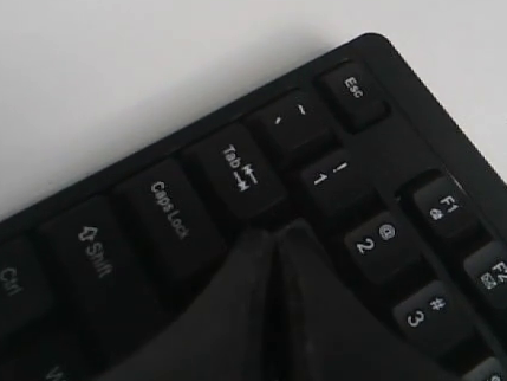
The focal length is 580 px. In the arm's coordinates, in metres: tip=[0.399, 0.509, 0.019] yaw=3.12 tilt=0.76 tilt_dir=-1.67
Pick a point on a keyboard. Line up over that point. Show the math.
Keyboard: at (344, 144)
Where the gripper would land: (261, 317)
Offset right in the picture ≈ 0.019 m
Offset up in the picture ≈ 0.040 m
Picture right, in the arm's axes = (cos(yaw), sin(yaw)) = (cos(3.12), sin(3.12)) = (-1.000, 0.022)
Picture up, in the arm's axes = (-sin(yaw), cos(yaw)) = (-0.022, -1.000)
Move = offset right × picture right + offset up × picture up = 0.019 × (-1.000, 0.022) + 0.040 × (-0.022, -1.000) = (-0.020, -0.040) m
New position = tip + move = (0.399, 0.509) + (-0.020, -0.040) = (0.379, 0.469) m
Distance to move = √((-0.020)² + (-0.040)²) = 0.045 m
Lined up before the move (within 0.02 m)? 0.045 ≥ 0.02, so no
